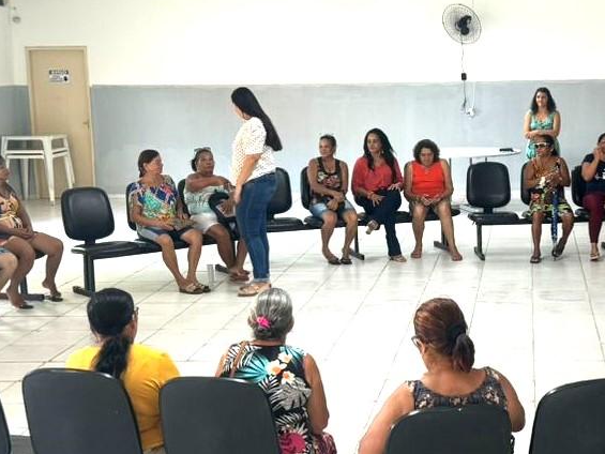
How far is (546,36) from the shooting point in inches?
526

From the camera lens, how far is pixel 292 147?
14148 mm

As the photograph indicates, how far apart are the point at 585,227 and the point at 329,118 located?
3797 millimetres

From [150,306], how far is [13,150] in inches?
258

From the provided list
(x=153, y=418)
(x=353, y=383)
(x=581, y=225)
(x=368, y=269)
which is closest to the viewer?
(x=153, y=418)

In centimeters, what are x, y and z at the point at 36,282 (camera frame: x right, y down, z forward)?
(-206, 44, 944)

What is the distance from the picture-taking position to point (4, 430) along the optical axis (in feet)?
12.6

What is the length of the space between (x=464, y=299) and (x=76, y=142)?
307 inches

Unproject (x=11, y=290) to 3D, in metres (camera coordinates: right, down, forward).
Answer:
(-2.01, 0.45, 8.40)

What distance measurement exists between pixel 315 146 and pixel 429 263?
4647 mm

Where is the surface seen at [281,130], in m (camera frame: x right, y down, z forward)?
(-0.24, -1.14, 14.08)

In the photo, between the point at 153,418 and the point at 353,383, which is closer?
the point at 153,418

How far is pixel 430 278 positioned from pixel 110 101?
663cm

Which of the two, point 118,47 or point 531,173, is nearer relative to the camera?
point 531,173

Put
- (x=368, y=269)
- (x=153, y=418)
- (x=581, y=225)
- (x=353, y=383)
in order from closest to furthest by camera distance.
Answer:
(x=153, y=418), (x=353, y=383), (x=368, y=269), (x=581, y=225)

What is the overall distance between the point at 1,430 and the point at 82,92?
11142mm

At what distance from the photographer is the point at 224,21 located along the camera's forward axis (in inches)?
555

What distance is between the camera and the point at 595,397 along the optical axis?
10.6 feet

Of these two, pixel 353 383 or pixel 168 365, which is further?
pixel 353 383

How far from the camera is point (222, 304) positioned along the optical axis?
8.40 m

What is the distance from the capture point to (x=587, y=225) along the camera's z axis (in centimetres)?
1134

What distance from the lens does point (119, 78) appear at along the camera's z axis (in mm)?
14451

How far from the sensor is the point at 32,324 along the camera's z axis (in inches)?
311
